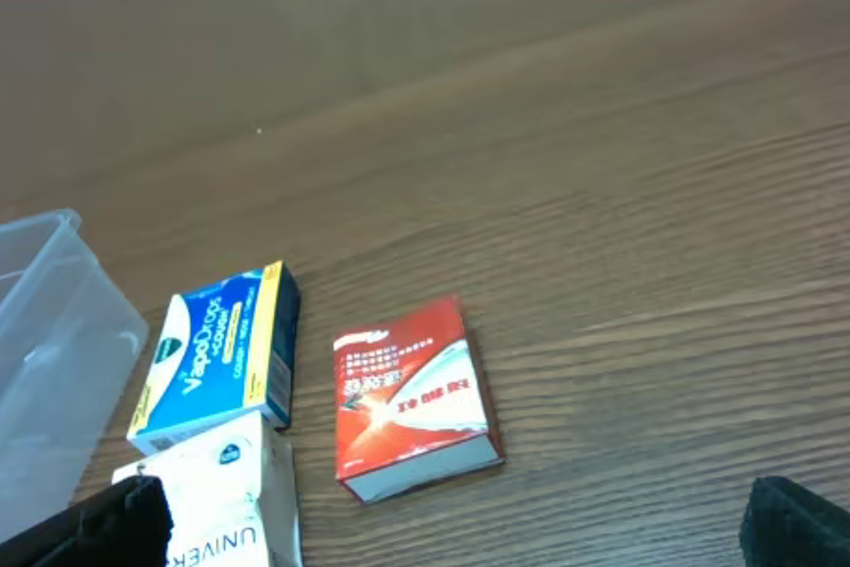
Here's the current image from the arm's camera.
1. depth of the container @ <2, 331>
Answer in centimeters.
About 31.5 centimeters
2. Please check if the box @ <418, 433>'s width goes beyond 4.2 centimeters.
Yes
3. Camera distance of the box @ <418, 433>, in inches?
About 10.8 inches
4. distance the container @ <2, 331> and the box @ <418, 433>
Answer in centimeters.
About 22.9 centimeters
